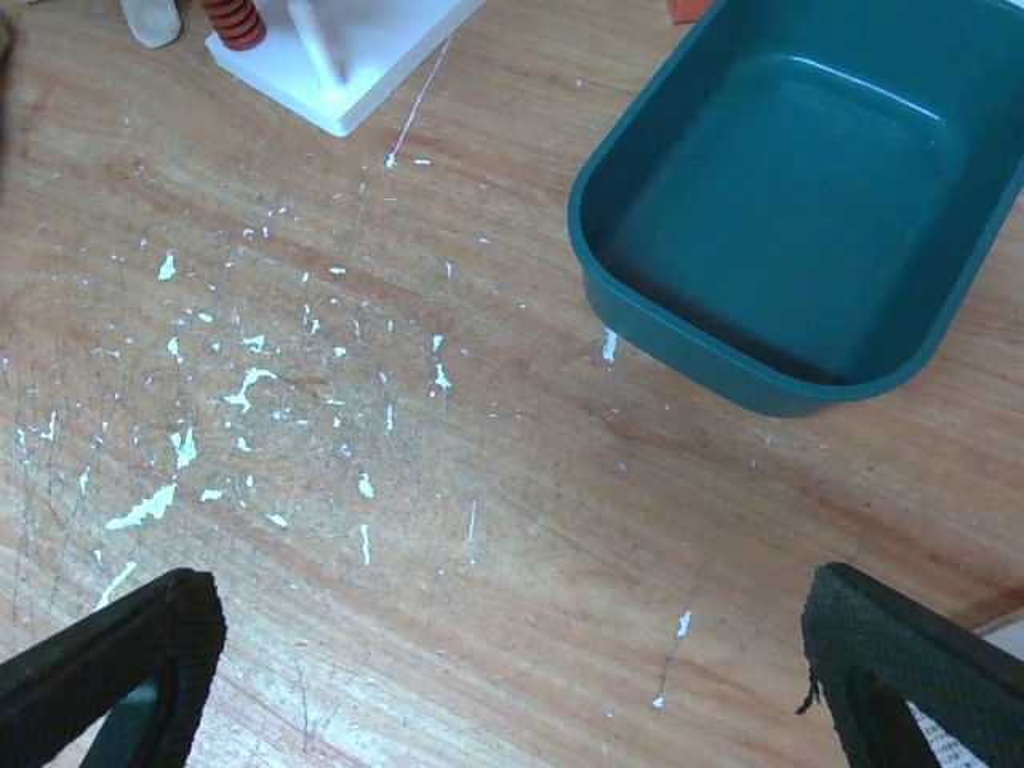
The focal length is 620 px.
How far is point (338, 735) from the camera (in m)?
0.264
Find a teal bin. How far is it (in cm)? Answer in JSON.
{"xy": [788, 216], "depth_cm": 33.8}
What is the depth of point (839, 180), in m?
0.344
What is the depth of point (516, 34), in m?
0.402
